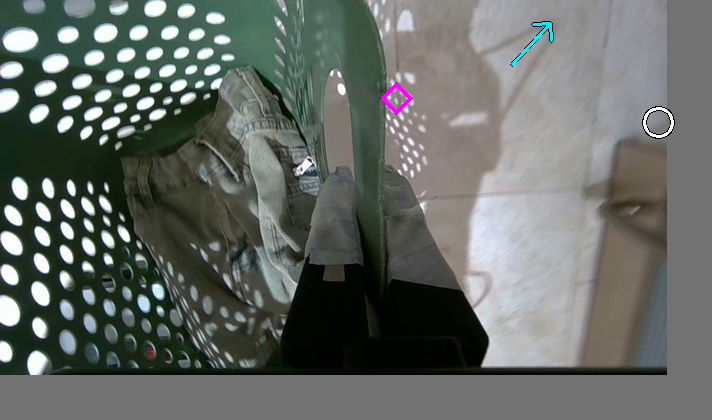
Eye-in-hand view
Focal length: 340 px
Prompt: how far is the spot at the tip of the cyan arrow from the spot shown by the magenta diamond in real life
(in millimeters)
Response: 275 millimeters

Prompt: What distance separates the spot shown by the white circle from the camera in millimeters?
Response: 568 millimeters

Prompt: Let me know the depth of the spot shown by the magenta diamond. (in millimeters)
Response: 596 millimeters

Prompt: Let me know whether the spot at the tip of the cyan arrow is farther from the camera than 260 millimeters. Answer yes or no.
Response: yes

